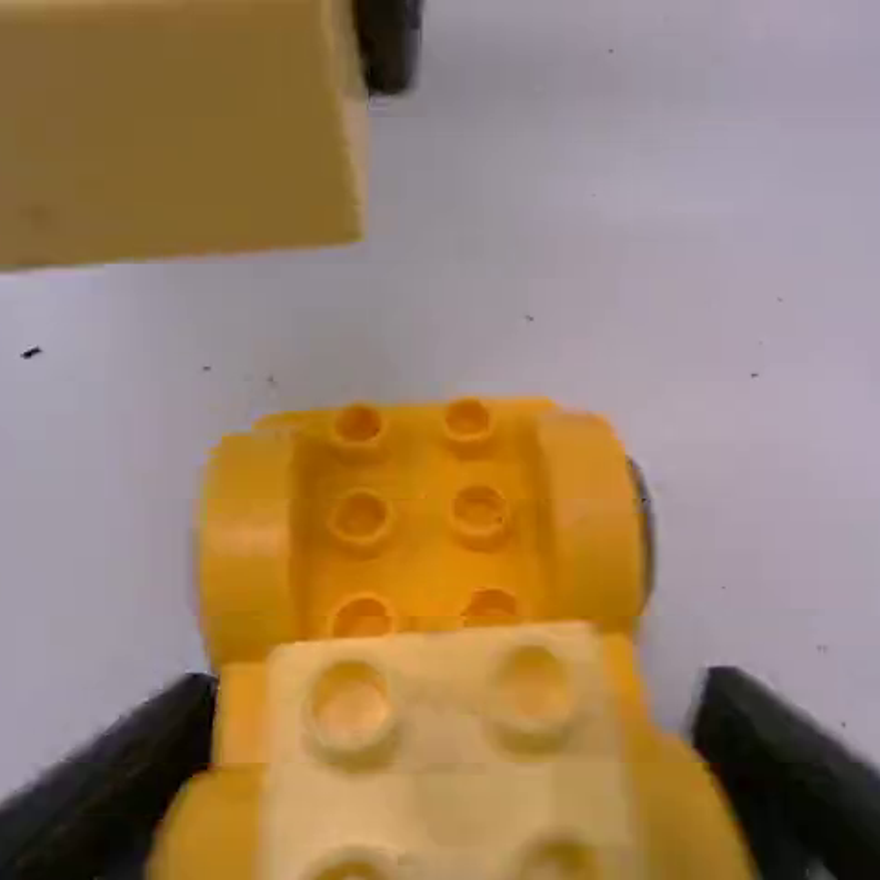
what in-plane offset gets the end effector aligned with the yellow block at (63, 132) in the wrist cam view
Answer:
Left by 2.8 cm, then up by 7.1 cm
